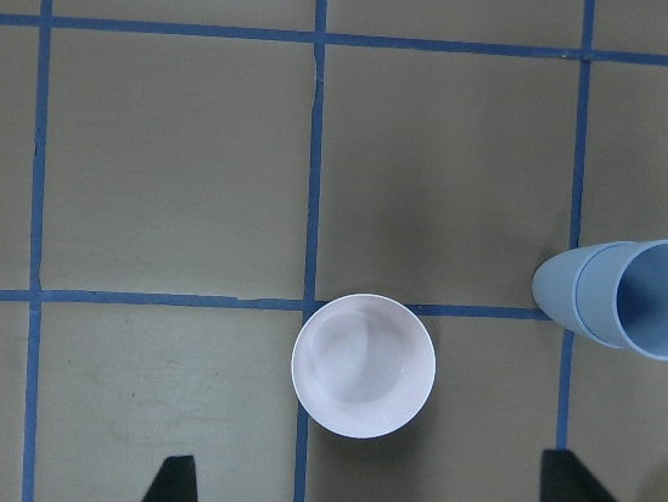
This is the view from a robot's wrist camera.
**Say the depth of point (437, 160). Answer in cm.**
51.5 cm.

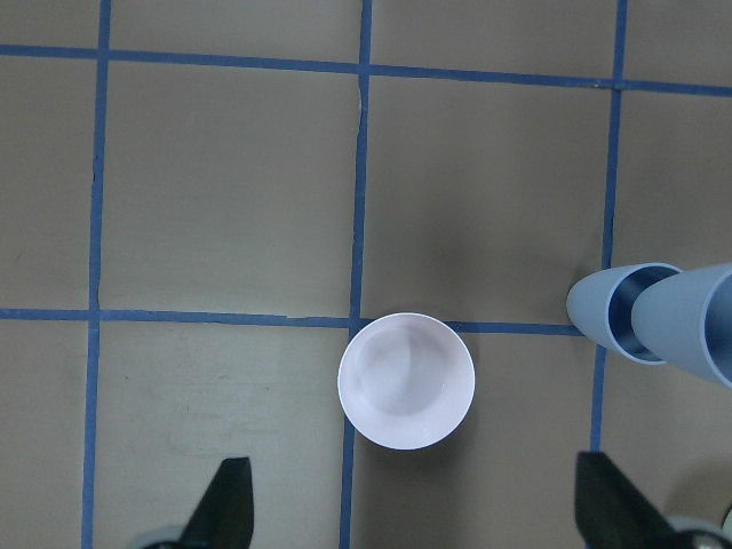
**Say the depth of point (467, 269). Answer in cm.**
50.8 cm.

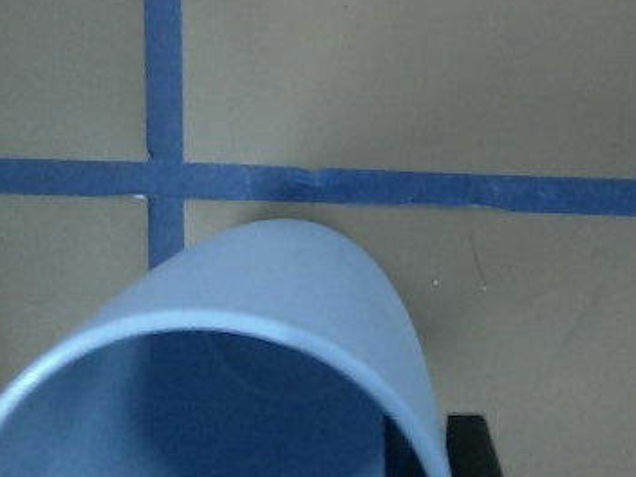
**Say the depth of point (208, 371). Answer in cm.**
22.3 cm.

